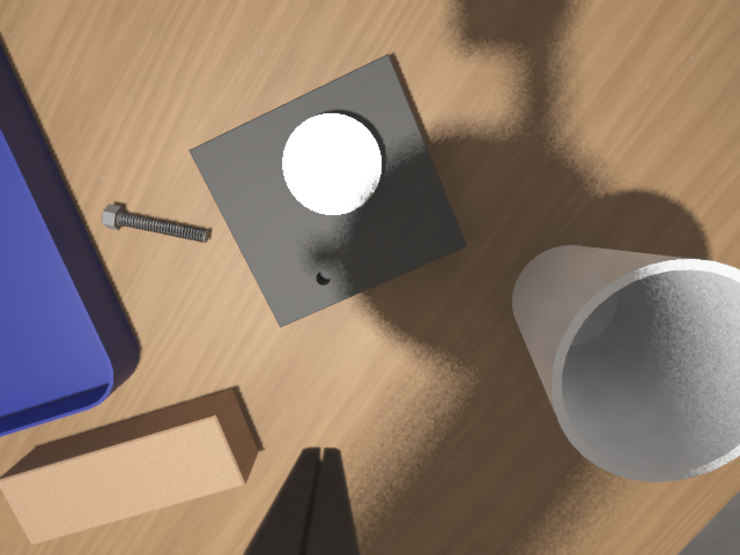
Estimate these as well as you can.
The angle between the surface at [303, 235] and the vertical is 90 deg.
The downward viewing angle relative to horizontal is 77 deg.
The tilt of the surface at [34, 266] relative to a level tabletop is 0 deg.
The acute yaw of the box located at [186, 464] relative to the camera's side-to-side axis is 18 deg.
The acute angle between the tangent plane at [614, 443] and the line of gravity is 8 deg.
